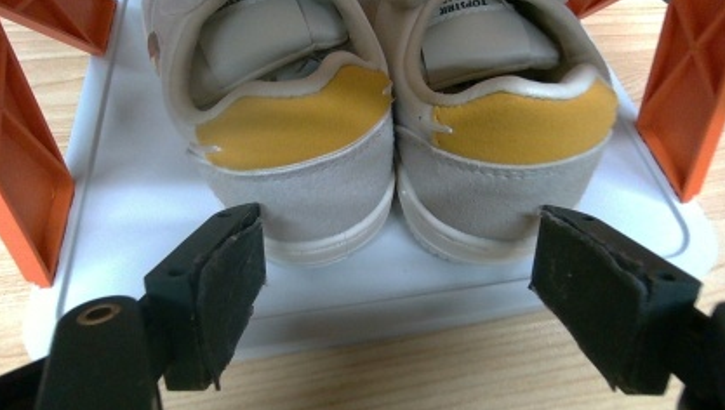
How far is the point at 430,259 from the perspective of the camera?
13.5 cm

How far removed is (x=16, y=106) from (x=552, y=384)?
197mm

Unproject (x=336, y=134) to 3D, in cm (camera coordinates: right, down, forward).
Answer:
(-0.6, -1.6, 8.4)

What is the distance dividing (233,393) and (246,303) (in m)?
0.059

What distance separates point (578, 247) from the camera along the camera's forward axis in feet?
0.256

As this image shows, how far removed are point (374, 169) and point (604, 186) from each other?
10.6cm

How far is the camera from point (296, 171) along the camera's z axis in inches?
3.60

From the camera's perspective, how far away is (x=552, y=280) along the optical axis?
86mm

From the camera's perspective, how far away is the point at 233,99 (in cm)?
8.1

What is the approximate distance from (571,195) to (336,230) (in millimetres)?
60

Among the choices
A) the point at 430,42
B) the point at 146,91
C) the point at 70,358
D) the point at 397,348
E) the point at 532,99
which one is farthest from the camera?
the point at 146,91

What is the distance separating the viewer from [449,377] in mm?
126

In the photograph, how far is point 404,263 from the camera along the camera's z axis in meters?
0.135

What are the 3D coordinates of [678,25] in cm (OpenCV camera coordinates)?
(11.7, -6.7, 13.9)

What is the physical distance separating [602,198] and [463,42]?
91 mm

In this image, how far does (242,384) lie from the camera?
12.3 centimetres

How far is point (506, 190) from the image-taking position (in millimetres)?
93

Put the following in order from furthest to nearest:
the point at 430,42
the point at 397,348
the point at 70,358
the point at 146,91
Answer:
the point at 146,91, the point at 397,348, the point at 430,42, the point at 70,358

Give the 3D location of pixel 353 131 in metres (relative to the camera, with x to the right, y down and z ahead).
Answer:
(-0.002, -0.018, 0.090)

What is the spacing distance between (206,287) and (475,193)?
0.229ft

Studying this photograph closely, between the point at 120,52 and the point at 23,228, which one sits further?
the point at 120,52

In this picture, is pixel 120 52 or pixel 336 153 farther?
pixel 120 52

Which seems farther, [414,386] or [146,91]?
[146,91]
